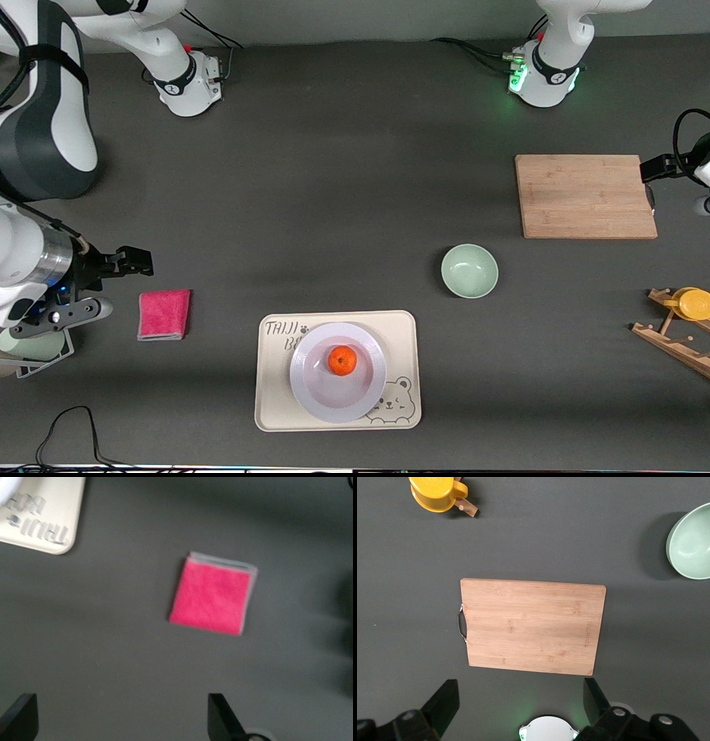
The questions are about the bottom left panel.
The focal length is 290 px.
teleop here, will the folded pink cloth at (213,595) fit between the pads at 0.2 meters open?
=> yes
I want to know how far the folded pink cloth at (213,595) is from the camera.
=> 47.4 centimeters
